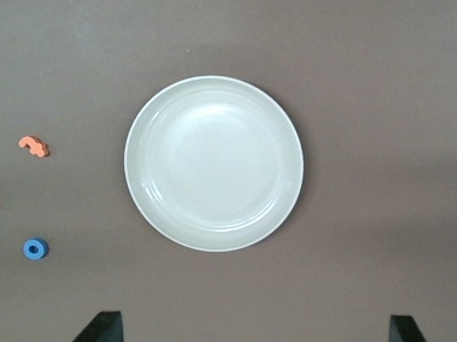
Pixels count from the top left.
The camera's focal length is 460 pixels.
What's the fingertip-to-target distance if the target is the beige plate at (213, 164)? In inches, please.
14.7 in

